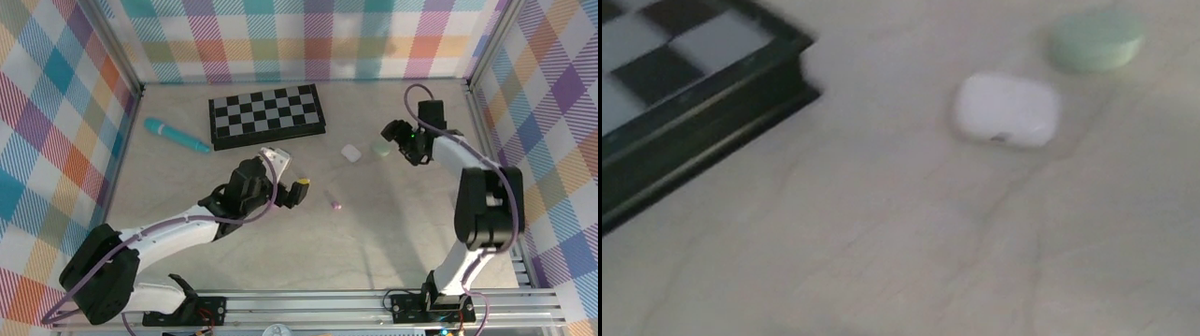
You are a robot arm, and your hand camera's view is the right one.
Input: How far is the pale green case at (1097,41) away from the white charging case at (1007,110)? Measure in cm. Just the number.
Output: 9.1
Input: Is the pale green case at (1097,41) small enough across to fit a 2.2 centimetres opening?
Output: No.
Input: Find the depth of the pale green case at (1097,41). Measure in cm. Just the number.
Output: 35.9
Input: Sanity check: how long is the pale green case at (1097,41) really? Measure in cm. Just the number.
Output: 6.1
